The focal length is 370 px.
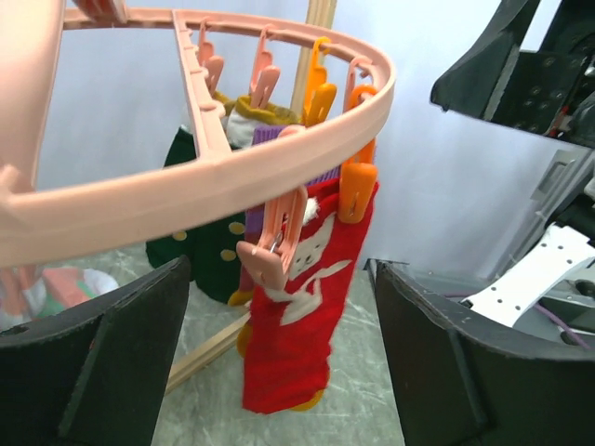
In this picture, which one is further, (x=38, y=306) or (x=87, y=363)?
(x=38, y=306)

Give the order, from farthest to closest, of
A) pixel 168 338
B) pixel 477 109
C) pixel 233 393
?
pixel 233 393 > pixel 477 109 > pixel 168 338

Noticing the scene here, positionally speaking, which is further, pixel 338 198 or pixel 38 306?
pixel 38 306

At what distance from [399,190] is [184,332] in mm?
450

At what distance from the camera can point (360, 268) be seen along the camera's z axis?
77.0cm

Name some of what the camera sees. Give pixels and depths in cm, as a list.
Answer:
- orange peg (358, 181): 18.3 cm

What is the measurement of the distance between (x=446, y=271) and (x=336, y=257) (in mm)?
645

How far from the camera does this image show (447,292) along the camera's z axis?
738mm

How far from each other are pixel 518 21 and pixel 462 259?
63.1 cm

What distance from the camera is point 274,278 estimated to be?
194 millimetres

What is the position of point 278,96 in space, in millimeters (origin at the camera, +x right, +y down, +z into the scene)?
(-29, -210, 591)

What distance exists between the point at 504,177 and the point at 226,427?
2.055 ft

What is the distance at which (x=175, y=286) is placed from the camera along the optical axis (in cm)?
13.1

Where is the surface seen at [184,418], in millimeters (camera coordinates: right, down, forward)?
(-134, 233, 434)

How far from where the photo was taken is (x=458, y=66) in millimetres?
213

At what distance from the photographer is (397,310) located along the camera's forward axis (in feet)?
0.375

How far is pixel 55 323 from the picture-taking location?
0.264ft

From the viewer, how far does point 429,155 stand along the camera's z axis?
2.131 feet
